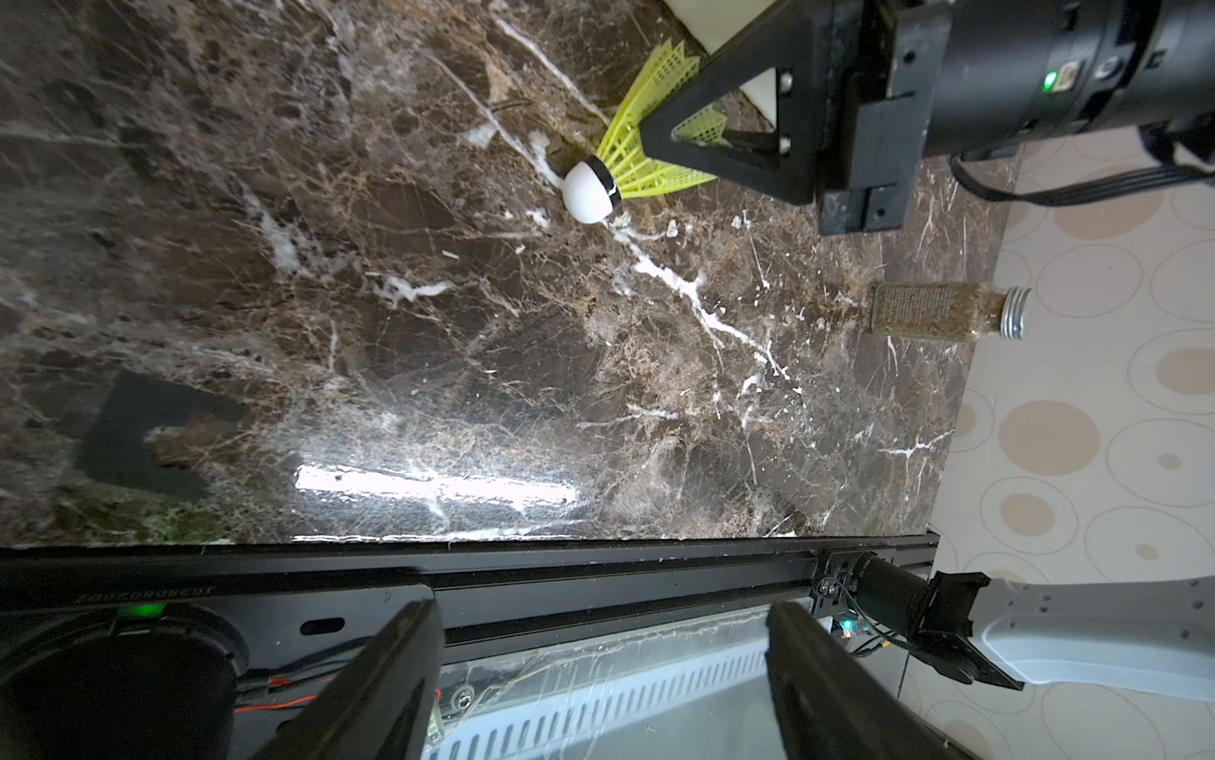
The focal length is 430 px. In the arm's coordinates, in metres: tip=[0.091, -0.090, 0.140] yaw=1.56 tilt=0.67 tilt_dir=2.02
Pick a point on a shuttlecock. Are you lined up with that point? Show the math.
Shuttlecock: pixel (617, 172)
Spot straight below the gripper: (438, 444)
Gap right in the picture ≈ 0.088 m
Gap up in the picture ≈ 0.121 m
Picture right, in the arm's axes = (cos(yaw), sin(yaw)) = (cos(1.56), sin(1.56)) = (0.011, 1.000)
Picture up, in the arm's axes = (-sin(yaw), cos(yaw)) = (-1.000, 0.011)
Move = gap right × picture right + gap up × picture up = 0.088 × (0.011, 1.000) + 0.121 × (-1.000, 0.011) = (-0.120, 0.089) m
Goal = tip + move = (0.091, -0.090) + (-0.120, 0.089) = (-0.029, -0.001) m
Length of the move = √((-0.120)² + 0.089²) = 0.149 m
Lined up (within 0.02 m)? 0.149 ≥ 0.02, so no
